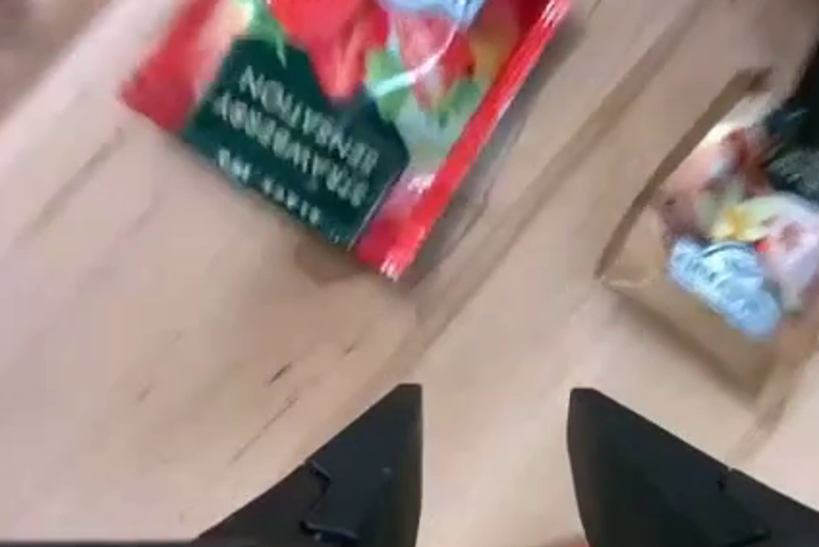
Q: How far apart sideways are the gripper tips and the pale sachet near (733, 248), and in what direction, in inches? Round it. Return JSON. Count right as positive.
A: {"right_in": 2}
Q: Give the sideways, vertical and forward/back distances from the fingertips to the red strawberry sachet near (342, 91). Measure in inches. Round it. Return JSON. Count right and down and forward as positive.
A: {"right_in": -1, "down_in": -2, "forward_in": 2}
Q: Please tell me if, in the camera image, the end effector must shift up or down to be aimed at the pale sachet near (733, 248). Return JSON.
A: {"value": "up"}
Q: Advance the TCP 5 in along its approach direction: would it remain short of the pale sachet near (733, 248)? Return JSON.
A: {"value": false}
